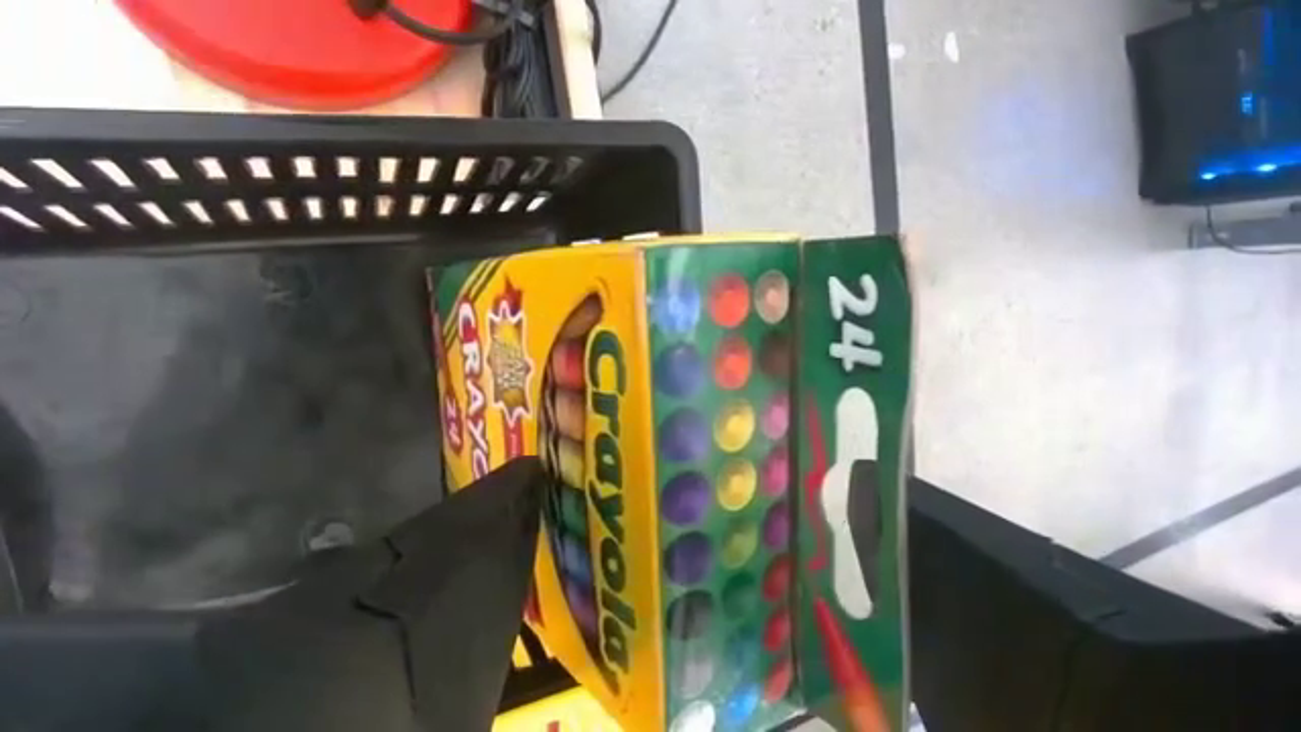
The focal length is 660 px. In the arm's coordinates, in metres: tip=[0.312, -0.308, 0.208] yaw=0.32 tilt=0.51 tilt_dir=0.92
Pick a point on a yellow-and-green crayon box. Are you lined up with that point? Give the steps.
Yellow-and-green crayon box: at (692, 478)
Spot straight below the gripper: (708, 480)
Offset right in the image ≈ -0.014 m
Offset up in the image ≈ 0.006 m
Image right, in the arm's axes = (cos(yaw), sin(yaw)) = (cos(0.32), sin(0.32)) = (0.949, 0.315)
Image up, in the arm's axes = (-sin(yaw), cos(yaw)) = (-0.315, 0.949)
Move = offset right × image right + offset up × image up = -0.014 × (0.949, 0.315) + 0.006 × (-0.315, 0.949) = (-0.015, 0.001) m
New position = tip + move = (0.312, -0.308) + (-0.015, 0.001) = (0.297, -0.307) m
Length of the move = √((-0.015)² + 0.001²) = 0.015 m
Lined up (within 0.02 m)? 0.015 < 0.02, so yes
